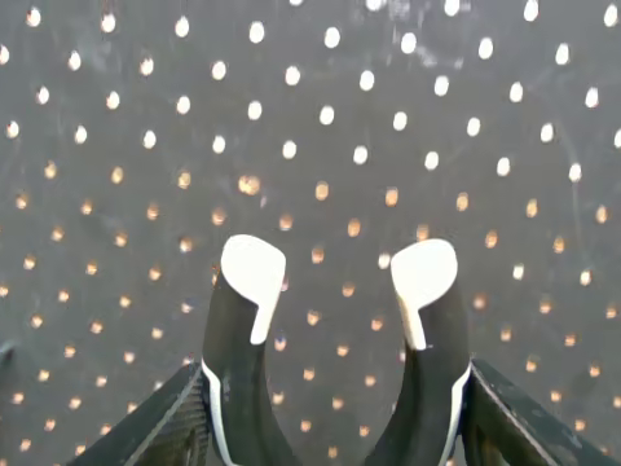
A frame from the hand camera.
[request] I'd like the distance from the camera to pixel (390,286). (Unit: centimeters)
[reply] 16.8 centimeters
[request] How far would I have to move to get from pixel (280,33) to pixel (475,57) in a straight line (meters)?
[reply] 0.072 meters
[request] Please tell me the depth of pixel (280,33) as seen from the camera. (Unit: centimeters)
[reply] 15.3 centimeters
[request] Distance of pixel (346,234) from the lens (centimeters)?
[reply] 16.5 centimeters
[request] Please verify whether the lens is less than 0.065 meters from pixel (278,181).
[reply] no
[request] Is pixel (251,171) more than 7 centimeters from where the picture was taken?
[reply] yes
